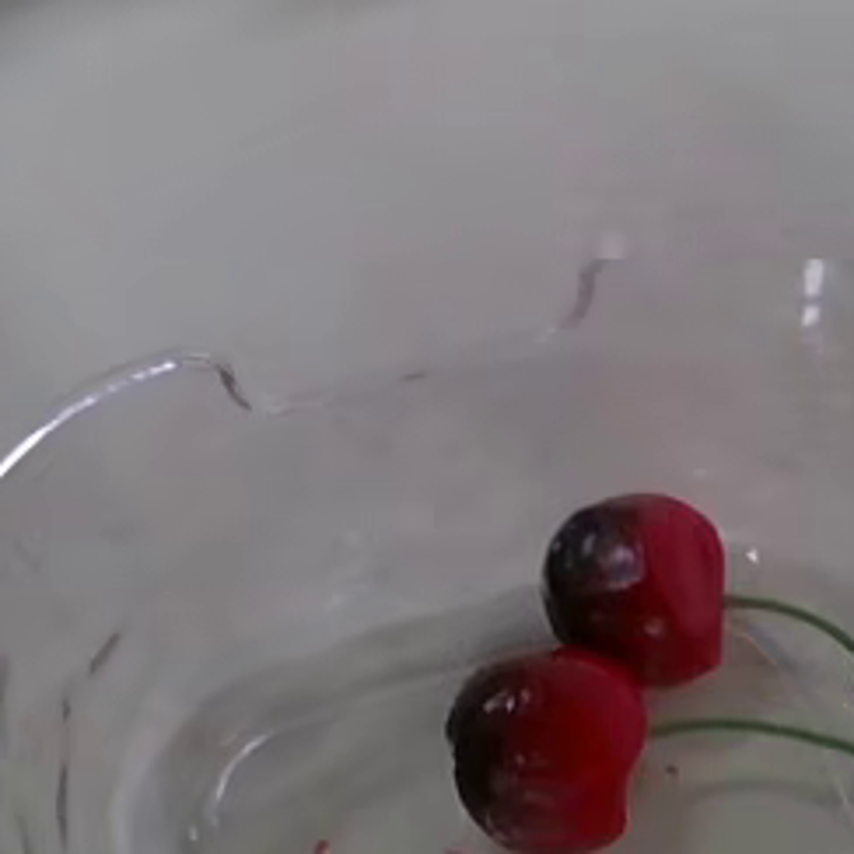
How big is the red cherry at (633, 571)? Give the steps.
Actual size ≈ 2.9 cm
Endpoints: (633, 495), (633, 673)
Apparent size = 673 - 495 = 178 px
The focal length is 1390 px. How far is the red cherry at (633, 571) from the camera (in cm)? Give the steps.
Depth = focal length * actual size / apparent size = 1390 * 2.9 / 178 = 22.6 cm
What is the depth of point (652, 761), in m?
0.22
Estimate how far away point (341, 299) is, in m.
0.28
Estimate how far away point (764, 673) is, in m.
0.23
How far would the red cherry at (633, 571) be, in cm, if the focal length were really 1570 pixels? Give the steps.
Depth = focal length * actual size / apparent size = 1570 * 2.9 / 178 = 25.6 cm
